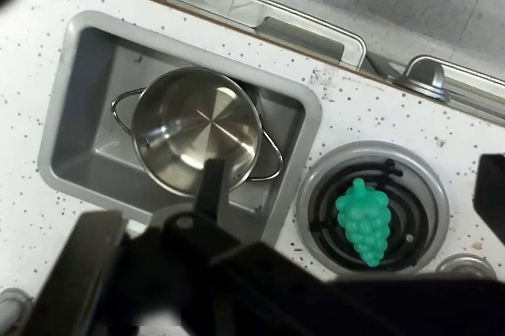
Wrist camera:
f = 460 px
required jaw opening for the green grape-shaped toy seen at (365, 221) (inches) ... 2
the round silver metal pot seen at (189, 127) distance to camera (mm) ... 489
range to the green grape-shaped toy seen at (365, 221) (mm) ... 399
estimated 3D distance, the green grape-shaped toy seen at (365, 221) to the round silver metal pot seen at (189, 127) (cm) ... 21
